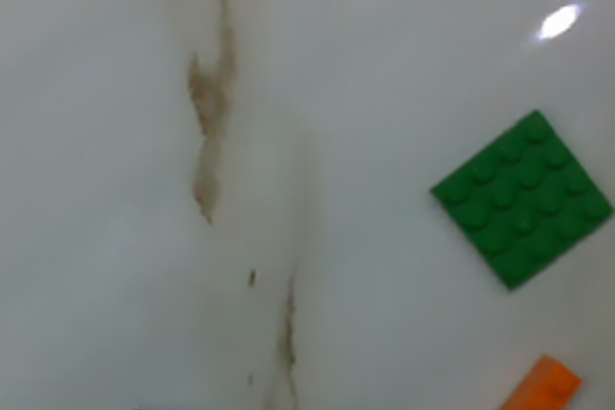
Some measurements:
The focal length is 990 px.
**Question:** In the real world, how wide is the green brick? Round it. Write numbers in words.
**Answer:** three centimetres

